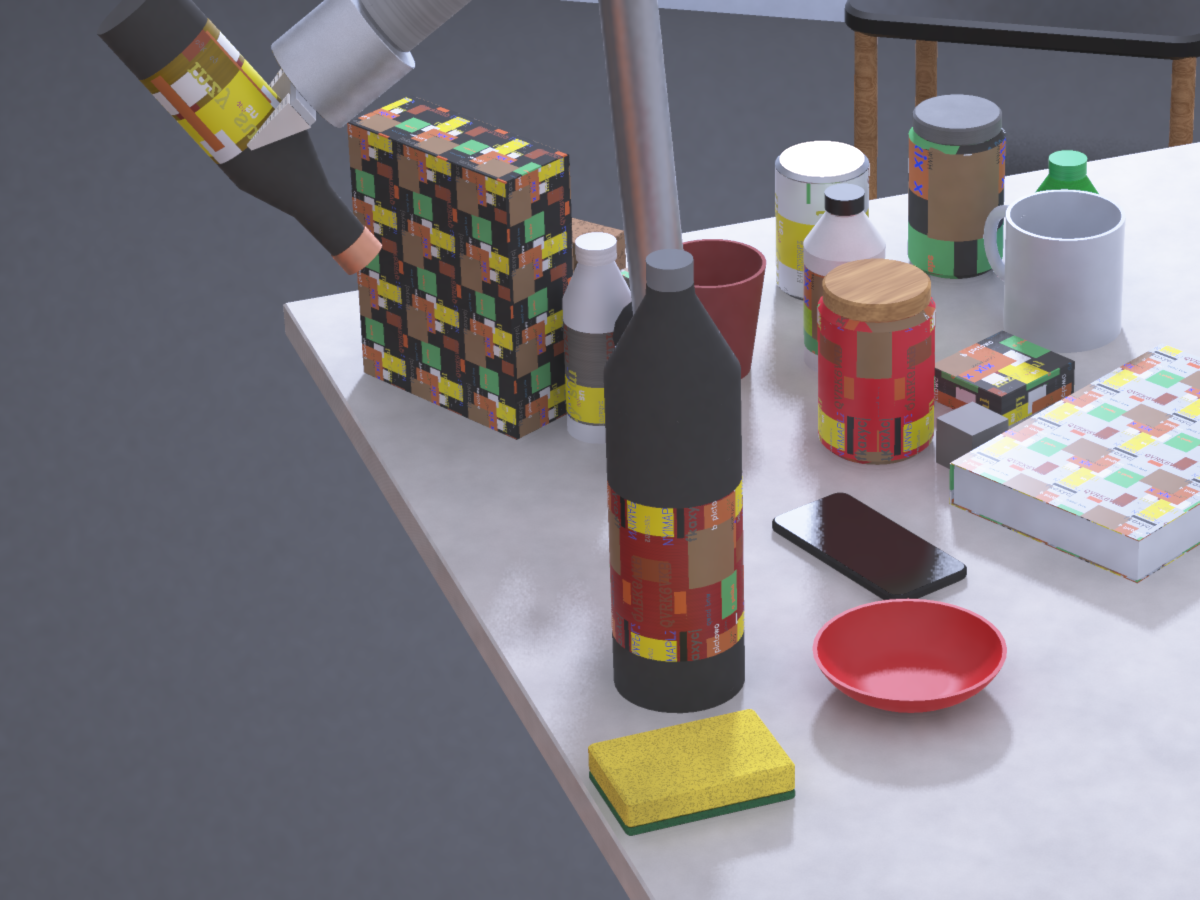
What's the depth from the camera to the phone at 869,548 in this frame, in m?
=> 2.74 meters or so.
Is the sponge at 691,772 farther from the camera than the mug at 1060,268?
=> no
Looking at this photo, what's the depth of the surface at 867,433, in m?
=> Around 2.85 meters.
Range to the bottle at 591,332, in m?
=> Maybe 2.86 meters.
